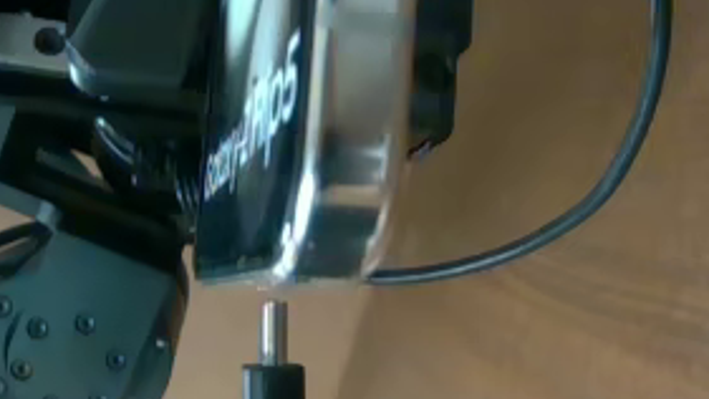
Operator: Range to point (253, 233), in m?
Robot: 0.069 meters
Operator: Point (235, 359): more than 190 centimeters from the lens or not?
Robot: no
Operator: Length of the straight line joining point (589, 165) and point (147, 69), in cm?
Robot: 40.3 centimeters
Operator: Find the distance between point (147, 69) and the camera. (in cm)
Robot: 12.8 centimeters
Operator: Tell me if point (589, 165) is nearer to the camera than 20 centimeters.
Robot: no
